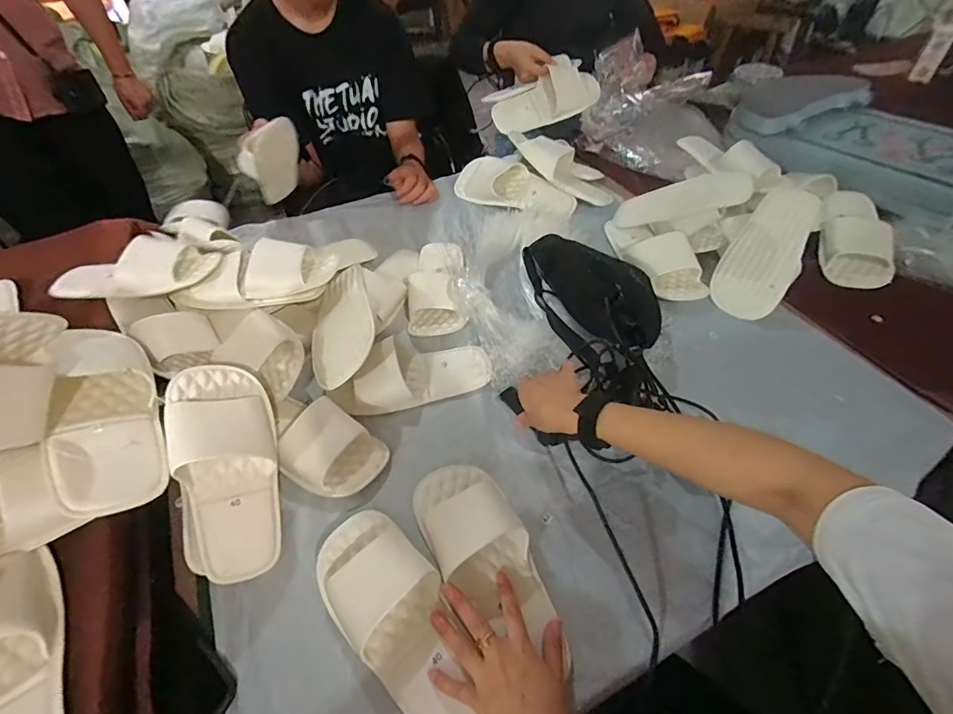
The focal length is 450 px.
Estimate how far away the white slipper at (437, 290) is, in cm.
76.5
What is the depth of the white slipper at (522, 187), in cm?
96.6
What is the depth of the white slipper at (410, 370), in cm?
64.0
